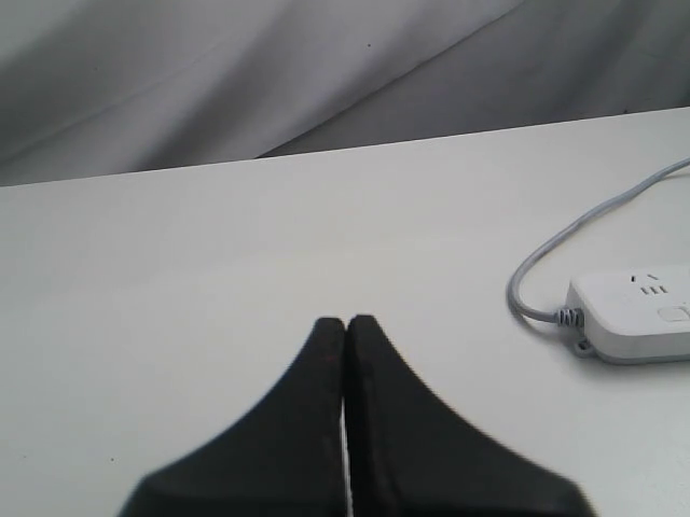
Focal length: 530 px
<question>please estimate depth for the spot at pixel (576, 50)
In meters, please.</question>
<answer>Close to 0.98 meters.</answer>
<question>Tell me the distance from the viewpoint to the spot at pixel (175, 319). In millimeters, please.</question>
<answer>423 millimeters from the camera.</answer>
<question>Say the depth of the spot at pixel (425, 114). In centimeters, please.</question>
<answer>Around 99 centimeters.</answer>
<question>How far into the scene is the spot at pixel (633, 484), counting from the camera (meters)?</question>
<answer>The depth is 0.28 meters.</answer>
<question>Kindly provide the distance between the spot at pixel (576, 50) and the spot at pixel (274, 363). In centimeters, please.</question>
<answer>About 89 centimeters.</answer>
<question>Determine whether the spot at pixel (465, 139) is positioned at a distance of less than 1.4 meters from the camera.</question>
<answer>Yep.</answer>
